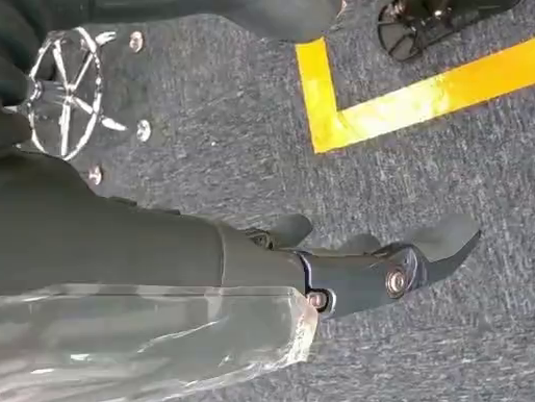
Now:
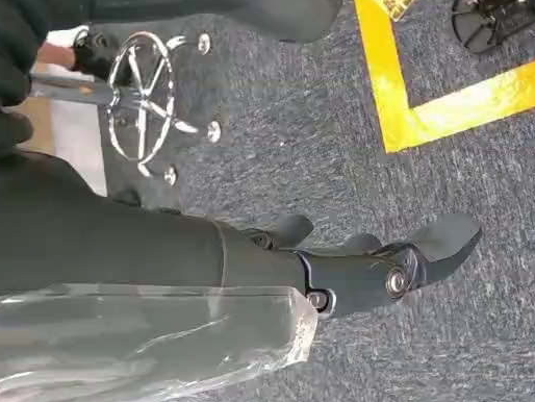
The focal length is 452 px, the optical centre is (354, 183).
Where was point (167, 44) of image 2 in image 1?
[95, 39]
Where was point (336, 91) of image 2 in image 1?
[268, 93]
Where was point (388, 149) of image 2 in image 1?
[317, 150]
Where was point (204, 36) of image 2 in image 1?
[136, 34]
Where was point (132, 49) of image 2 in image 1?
[58, 43]
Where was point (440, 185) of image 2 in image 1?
[365, 185]
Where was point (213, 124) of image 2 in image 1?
[143, 123]
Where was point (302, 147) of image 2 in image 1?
[233, 147]
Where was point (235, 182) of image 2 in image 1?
[164, 182]
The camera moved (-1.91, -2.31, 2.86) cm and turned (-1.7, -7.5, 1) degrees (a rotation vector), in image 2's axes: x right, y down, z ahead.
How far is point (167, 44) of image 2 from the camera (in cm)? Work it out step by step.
Match in image 1: (95, 39)
Lens distortion: small
With the camera's turn undone = (95, 39) rotated by (1.7, 7.5, -1) degrees = (164, 37)
Shift in y = 37 - 44 = -7 px, too small to triangulate
Depth by eye ≈ 106.8 cm
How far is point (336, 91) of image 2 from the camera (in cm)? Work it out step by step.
Match in image 1: (268, 93)
Lens distortion: small
With the camera's turn undone = (268, 93) rotated by (1.7, 7.5, -1) degrees = (326, 82)
Shift in x = 326 - 336 = -10 px
Pixels from centre = 326 - 354 = -28 px
Depth = (focal length × move right - pixels from centre × move ahead) / shift = (452 × (-1.91) - (-28) × 2.86) / (-10) = (-863.32 - (-80.08)) / (-10) = -783.24 / (-10) = 78.3 cm
